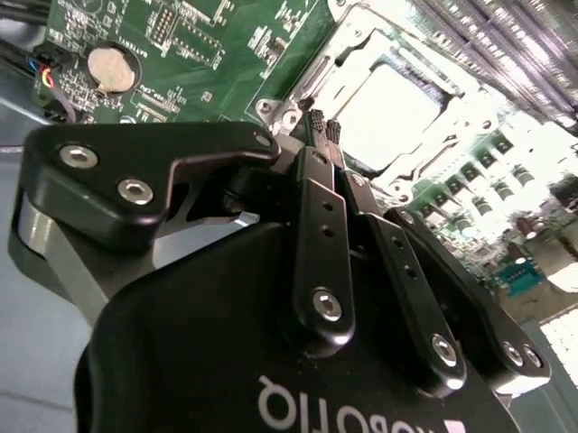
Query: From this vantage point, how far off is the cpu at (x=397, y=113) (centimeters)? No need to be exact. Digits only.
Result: 16
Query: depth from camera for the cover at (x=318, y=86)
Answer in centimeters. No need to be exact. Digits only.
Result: 16
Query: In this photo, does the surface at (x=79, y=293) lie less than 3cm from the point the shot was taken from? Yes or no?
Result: no
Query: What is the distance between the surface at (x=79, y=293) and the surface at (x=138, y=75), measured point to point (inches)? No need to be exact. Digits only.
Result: 5
